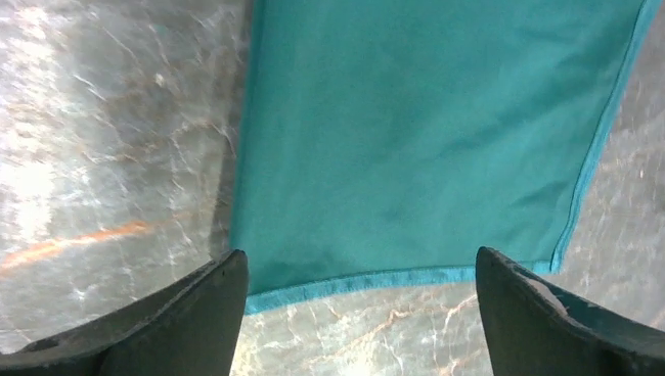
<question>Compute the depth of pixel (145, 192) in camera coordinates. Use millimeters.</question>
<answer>194mm, roughly.</answer>
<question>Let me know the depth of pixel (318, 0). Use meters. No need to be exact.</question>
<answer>Somewhere near 0.19m.</answer>
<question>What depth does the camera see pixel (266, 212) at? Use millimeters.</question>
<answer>I'd say 212mm.</answer>
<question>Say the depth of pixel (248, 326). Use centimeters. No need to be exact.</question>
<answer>Roughly 24cm.</answer>
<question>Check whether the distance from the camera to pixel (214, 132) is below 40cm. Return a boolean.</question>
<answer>True</answer>
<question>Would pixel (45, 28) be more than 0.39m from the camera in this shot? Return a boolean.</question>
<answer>False</answer>
